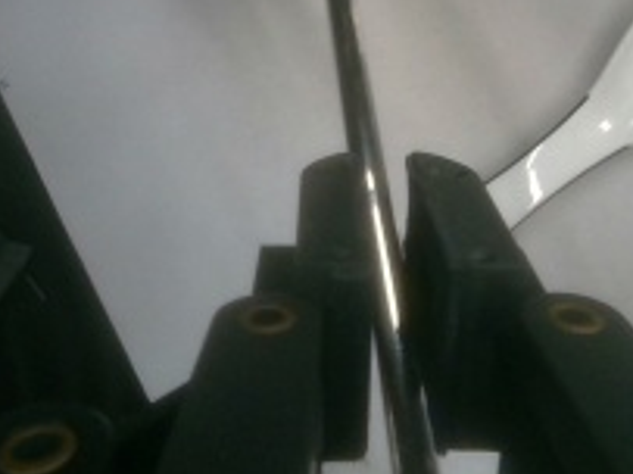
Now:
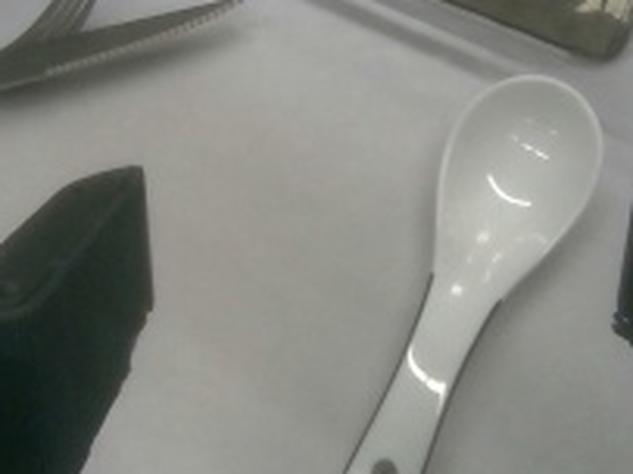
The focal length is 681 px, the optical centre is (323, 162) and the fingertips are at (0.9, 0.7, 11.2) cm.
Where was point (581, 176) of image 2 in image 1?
out of view
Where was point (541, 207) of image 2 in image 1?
out of view
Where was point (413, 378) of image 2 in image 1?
[525, 173]
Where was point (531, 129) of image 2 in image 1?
out of view
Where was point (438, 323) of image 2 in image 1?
[568, 142]
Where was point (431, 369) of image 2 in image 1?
[540, 176]
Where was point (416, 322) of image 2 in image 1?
[553, 129]
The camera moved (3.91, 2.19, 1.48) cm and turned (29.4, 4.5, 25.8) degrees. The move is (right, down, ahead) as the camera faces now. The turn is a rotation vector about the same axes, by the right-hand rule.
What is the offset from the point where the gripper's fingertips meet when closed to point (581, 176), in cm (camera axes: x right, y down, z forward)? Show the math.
In image 1: out of view, so can't triangulate
Depth ~ 18.6 cm
Right of the camera = (x - centre x) * depth / focal length = (581 - 323) * 18.6 / 681 = 7.0 cm
Down from the camera = (y - centre y) * depth / focal length = (176 - 162) * 18.6 / 681 = 0.4 cm
Offset = (right, down, depth) - fingertips = (7.0, 0.4, 18.6) - (0.9, 0.7, 11.2) = (6.1, -0.3, 7.4) cm
Would closing now pinch that exact spot? no
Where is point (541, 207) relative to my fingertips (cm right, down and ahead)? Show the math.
In image 1: out of view, so can't triangulate
Depth ~ 18.5 cm
Right of the camera = (x - centre x) * depth / focal length = (541 - 323) * 18.5 / 681 = 5.9 cm
Down from the camera = (y - centre y) * depth / focal length = (207 - 162) * 18.5 / 681 = 1.2 cm
Offset = (right, down, depth) - fingertips = (5.9, 1.2, 18.5) - (0.9, 0.7, 11.2) = (5.0, 0.5, 7.3) cm
Would closing now pinch that exact spot? no
